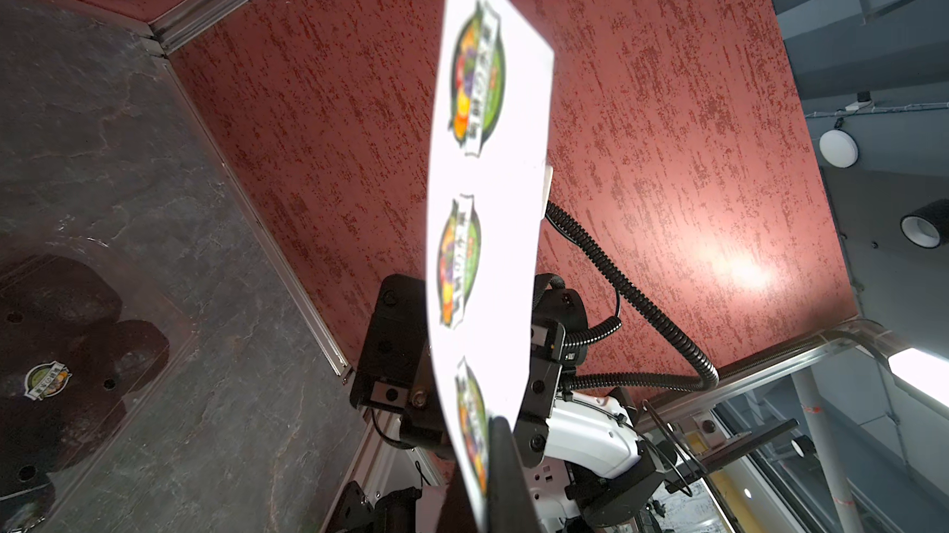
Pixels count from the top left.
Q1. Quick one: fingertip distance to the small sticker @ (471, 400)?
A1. approximately 2.2 cm

